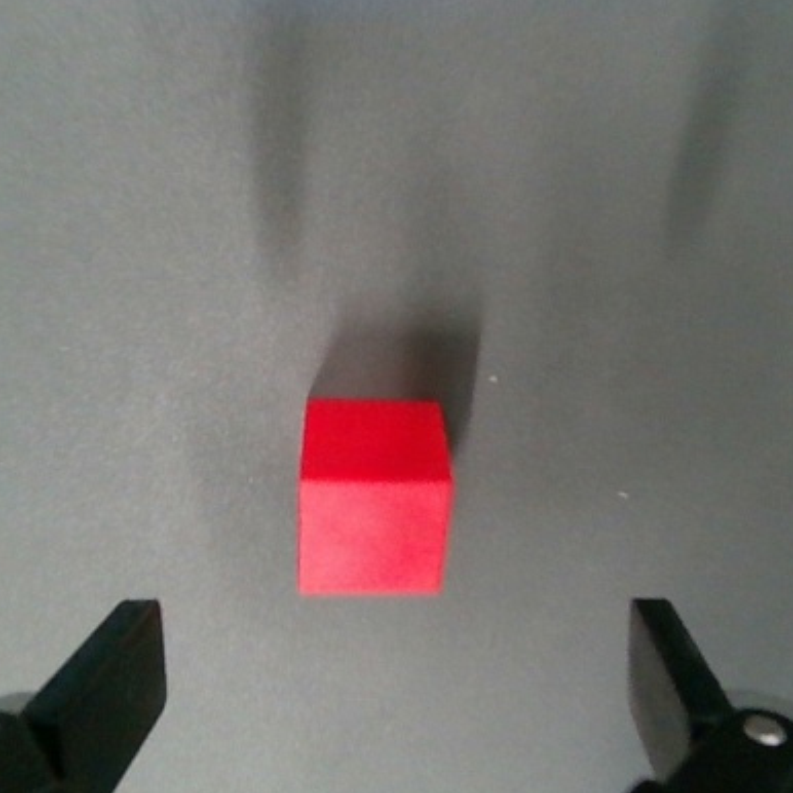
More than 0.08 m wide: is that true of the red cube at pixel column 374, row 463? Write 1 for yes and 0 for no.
0
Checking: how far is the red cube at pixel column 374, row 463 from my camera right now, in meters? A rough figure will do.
approx. 0.18 m
